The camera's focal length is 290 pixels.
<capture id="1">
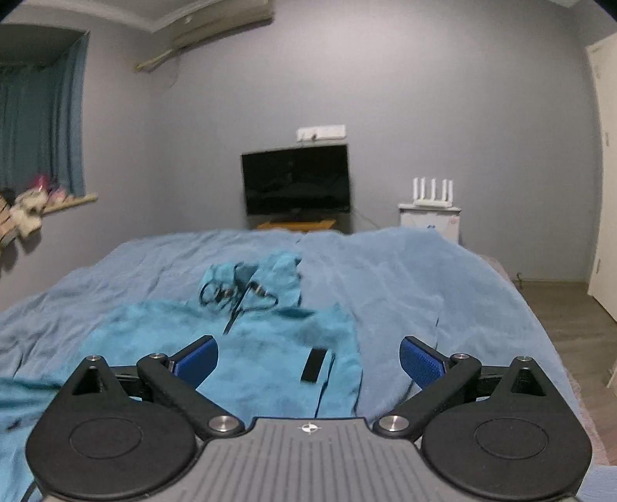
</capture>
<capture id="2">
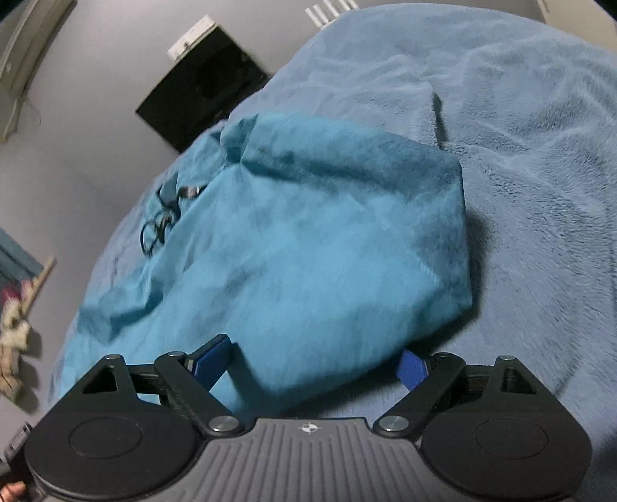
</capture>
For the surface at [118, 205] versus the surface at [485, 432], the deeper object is the surface at [118, 205].
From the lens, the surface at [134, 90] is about 1.76 meters away.
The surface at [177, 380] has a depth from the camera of 0.07 meters.
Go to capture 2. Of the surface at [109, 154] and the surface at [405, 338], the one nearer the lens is the surface at [405, 338].
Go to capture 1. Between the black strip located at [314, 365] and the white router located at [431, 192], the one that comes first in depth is the black strip.
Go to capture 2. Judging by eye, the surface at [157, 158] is 2.21 meters from the camera.
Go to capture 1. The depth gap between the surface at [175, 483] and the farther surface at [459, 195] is 2.05 meters.
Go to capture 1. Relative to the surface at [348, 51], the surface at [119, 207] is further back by 0.33 meters.
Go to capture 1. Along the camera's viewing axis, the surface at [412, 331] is 0.50 meters out.
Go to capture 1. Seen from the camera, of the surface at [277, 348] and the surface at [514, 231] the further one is the surface at [514, 231].
